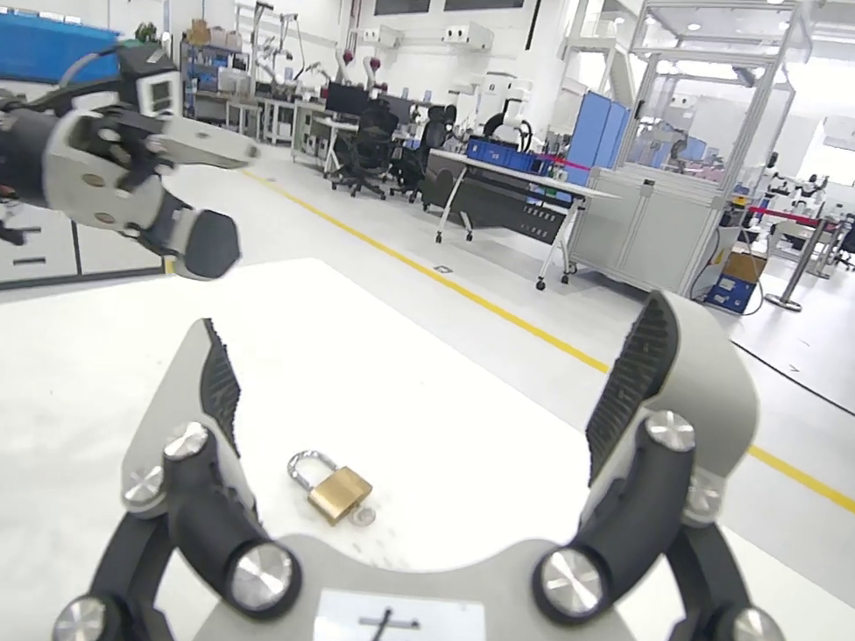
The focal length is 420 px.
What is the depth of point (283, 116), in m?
5.553
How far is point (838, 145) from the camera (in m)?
4.285
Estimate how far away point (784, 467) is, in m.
1.582
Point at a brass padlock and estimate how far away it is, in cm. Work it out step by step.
Position in the image: (344, 489)
Edges: (307, 498), (339, 467)
Span in pixels = sqrt((339 - 307)^2 + (498 - 467)^2) = 45 px
True span: about 3.7 cm
Depth = focal length * true span / span in pixels = 420 * 3.7 / 45 = 34.5 cm
